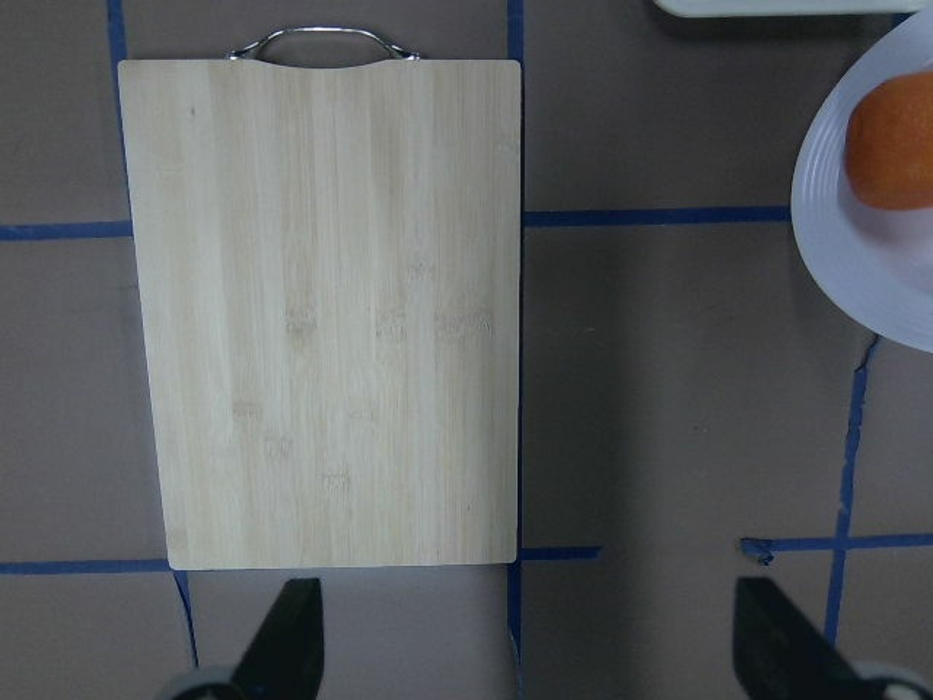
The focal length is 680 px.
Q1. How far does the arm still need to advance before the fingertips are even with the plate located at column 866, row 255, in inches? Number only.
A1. 12

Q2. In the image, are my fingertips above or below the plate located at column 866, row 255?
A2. below

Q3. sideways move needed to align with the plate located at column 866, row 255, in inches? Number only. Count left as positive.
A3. -10

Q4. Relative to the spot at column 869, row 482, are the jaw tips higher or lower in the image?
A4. lower

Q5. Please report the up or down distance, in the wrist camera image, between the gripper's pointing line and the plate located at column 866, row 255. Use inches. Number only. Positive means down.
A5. -3

